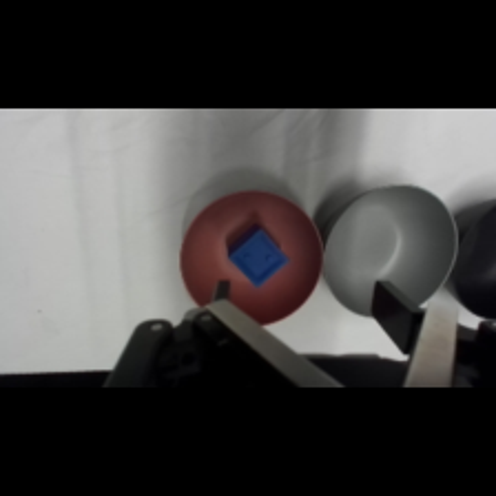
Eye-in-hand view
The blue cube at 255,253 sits 32.5 centimetres from the camera.
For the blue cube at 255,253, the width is 5.1 centimetres.
